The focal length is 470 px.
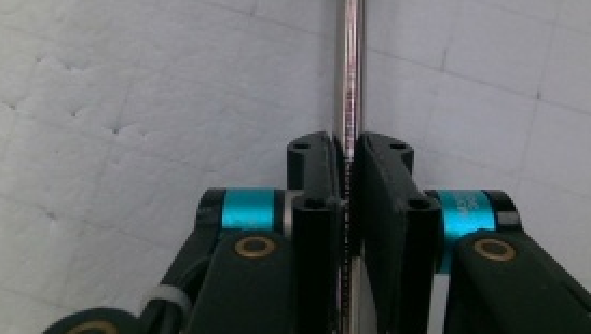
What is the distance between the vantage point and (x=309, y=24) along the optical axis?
113 millimetres

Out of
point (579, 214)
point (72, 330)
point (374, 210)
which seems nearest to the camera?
point (72, 330)

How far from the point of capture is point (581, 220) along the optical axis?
111mm

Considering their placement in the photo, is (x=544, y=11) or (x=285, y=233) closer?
(x=285, y=233)

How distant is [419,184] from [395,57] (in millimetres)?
31

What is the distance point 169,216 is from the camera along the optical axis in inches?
4.39

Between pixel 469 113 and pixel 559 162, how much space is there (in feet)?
0.08

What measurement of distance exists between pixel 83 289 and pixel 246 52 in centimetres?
6.8

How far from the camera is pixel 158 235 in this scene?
11.1cm

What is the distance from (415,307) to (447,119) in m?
0.05

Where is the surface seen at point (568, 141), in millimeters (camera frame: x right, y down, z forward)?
(66, -6, 111)

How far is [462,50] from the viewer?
0.11m

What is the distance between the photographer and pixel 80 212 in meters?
0.11

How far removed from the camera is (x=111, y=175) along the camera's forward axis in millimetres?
112

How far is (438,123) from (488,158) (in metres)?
0.01

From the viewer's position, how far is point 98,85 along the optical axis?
113 mm

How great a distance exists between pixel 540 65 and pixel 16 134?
0.13 meters

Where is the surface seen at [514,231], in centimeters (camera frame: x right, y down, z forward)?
(3.5, 1.0, 7.4)

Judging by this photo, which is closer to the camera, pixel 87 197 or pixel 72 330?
pixel 72 330

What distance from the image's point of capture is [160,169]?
0.367 feet

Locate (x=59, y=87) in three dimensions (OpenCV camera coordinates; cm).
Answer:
(-5.7, -1.9, 11.3)

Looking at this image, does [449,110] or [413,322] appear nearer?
[413,322]

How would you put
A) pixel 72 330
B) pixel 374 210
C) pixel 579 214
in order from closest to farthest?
pixel 72 330 < pixel 374 210 < pixel 579 214
